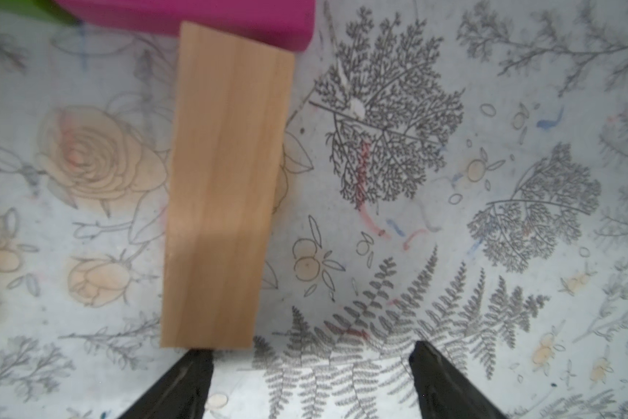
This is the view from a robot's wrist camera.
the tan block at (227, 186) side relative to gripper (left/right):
left
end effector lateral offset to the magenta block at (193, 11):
30 millimetres to the left
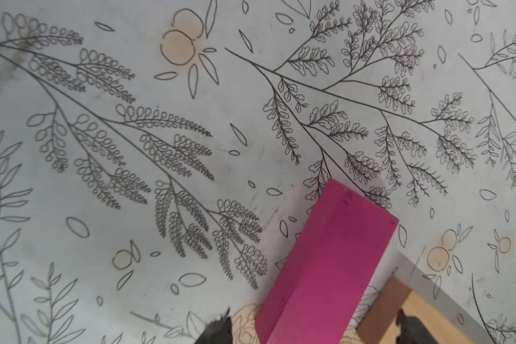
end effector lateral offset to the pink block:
8 millimetres to the right
